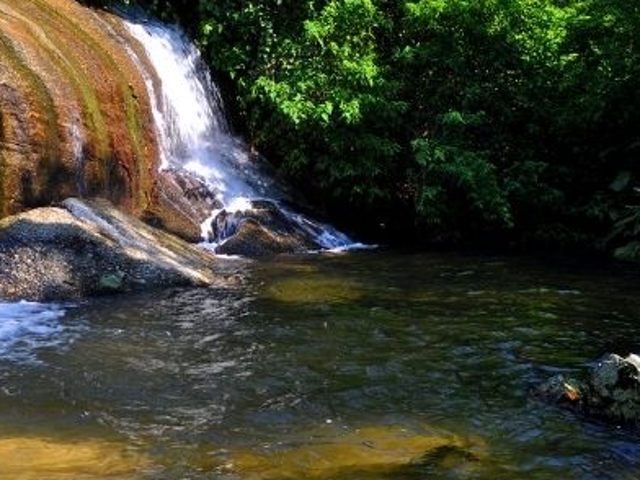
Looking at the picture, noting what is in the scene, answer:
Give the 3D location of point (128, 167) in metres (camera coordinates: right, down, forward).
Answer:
(-2.90, -1.10, 13.76)

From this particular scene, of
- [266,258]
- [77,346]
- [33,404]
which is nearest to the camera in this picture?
[33,404]

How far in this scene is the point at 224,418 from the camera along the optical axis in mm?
6434

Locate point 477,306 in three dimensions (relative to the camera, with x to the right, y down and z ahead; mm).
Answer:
(1806, 776, 10959)

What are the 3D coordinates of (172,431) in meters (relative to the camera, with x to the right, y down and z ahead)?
(-0.99, 1.29, 6.09)

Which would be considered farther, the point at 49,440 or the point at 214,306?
the point at 214,306

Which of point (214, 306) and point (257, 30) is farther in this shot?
point (257, 30)

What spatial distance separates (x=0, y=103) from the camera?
1125 cm

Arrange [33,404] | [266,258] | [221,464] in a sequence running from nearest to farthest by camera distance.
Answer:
[221,464]
[33,404]
[266,258]

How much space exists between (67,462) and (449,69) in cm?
1297

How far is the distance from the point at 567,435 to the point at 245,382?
8.13 feet

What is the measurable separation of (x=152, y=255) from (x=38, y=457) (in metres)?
6.15

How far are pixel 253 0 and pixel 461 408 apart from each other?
485 inches

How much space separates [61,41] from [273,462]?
9465mm

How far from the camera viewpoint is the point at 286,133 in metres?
17.0

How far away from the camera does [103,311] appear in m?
9.88

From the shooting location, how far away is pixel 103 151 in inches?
512

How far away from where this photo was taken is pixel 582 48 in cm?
1652

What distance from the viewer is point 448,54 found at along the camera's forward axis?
16.9 meters

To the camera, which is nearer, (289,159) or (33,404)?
(33,404)

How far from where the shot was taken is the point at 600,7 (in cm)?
1571

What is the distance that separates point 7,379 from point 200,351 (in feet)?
6.18

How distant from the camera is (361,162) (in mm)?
16436
